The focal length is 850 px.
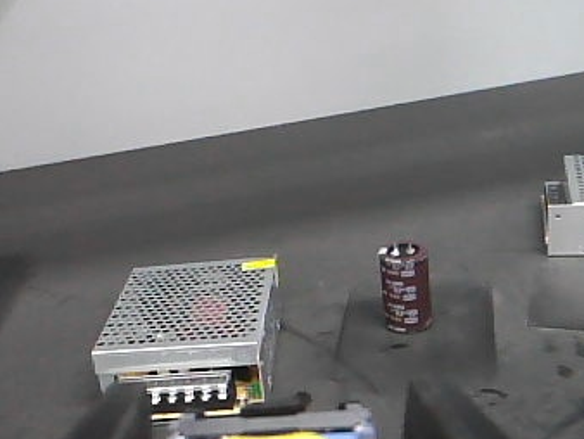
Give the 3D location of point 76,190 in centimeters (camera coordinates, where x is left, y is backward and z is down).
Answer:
(21.8, -86.1, -2.9)

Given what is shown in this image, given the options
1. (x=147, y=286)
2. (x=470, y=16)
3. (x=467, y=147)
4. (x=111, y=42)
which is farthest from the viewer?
(x=470, y=16)

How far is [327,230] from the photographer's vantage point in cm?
69.7

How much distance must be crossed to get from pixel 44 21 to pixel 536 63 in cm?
56.2

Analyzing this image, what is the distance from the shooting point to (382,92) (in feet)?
3.266

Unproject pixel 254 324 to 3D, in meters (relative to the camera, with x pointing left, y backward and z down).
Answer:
(0.022, -0.490, 0.060)

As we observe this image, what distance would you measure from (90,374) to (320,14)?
21.26 inches

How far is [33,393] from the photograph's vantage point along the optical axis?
1.727 feet

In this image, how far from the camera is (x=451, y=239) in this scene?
0.655 meters

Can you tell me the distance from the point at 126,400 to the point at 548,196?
58.7cm

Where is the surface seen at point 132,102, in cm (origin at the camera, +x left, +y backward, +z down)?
(17.8, -94.6, -12.9)

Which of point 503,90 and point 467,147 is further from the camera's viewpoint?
point 503,90

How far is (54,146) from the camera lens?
95.1cm

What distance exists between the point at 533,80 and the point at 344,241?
1.513 feet

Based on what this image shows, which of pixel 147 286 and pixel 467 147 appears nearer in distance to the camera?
pixel 147 286

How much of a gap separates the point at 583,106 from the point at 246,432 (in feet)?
2.866

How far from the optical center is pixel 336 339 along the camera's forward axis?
0.542 metres

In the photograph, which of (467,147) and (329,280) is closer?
(329,280)

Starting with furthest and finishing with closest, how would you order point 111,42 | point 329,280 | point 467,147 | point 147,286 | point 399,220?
point 111,42 > point 467,147 > point 399,220 > point 329,280 > point 147,286

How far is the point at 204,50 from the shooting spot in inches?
36.80

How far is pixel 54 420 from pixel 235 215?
297mm

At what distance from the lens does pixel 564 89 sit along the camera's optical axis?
0.976 metres

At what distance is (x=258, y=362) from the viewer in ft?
1.535
